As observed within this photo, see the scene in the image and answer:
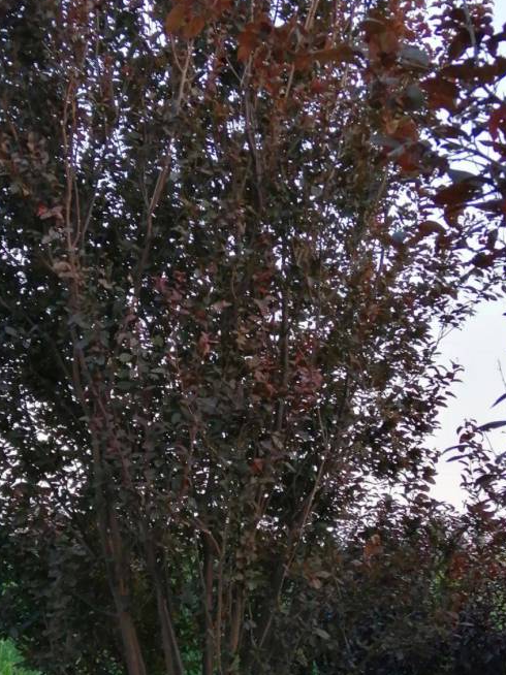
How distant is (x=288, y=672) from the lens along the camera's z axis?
4.17 metres

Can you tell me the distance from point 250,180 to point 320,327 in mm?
537

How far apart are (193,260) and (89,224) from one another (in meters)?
0.36

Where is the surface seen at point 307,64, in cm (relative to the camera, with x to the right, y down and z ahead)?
(12, -62, 294)

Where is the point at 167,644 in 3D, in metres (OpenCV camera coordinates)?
(-0.28, 1.00, 4.08)

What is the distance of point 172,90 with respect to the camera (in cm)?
426

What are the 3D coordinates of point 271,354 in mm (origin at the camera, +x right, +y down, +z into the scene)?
(58, 56, 4086)

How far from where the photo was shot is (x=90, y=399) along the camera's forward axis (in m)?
4.01

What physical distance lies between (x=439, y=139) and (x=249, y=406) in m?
1.65

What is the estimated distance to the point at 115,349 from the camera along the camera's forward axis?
3.95 meters

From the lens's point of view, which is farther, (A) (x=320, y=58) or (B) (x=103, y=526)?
(B) (x=103, y=526)

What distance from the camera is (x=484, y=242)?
2.68 meters

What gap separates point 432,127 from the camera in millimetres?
2527

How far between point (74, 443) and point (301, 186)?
1.14 metres

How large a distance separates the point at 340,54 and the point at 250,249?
1732 millimetres

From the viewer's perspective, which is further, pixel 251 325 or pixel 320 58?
pixel 251 325

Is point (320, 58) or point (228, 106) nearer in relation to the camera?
point (320, 58)

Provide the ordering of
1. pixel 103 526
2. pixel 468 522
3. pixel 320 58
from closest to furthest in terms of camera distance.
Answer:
1. pixel 320 58
2. pixel 103 526
3. pixel 468 522

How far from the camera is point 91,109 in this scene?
13.5 ft

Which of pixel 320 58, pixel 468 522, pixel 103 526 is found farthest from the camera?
pixel 468 522

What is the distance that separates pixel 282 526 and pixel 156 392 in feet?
2.12

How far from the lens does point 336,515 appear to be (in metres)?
4.34

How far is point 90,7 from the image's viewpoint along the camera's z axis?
13.3 ft
